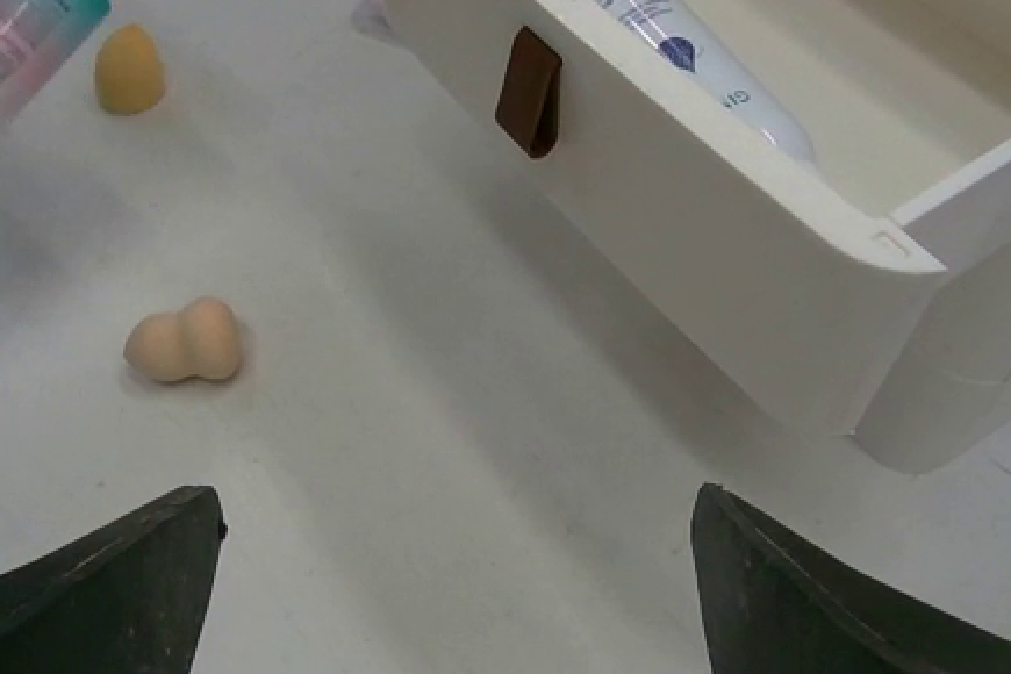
[request] i need the depth for the long white tube located at (679, 36)
[centimeters] Reply in plain English.
[reply] The camera depth at the long white tube located at (679, 36) is 28.7 centimetres.
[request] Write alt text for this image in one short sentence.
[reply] A robot gripper's view of a pale surface with small makeup-style sponges beside a white box.
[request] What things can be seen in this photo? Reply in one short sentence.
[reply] There are two small sponge-like objects, a white drawer or box with a brown tab, a white tube inside it, part of a pink and teal object, and two dark gripper jaws on a pale surface.
[request] Along whichever side is longest, how long is the brown handle located at (528, 91)? [centimeters] Reply in plain English.
[reply] The estimate for the length of the brown handle located at (528, 91) is 3.3 centimetres.
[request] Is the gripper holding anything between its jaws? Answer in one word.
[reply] No
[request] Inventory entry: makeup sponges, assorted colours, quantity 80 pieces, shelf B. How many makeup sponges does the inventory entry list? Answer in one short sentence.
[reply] The entry lists 80 pieces.
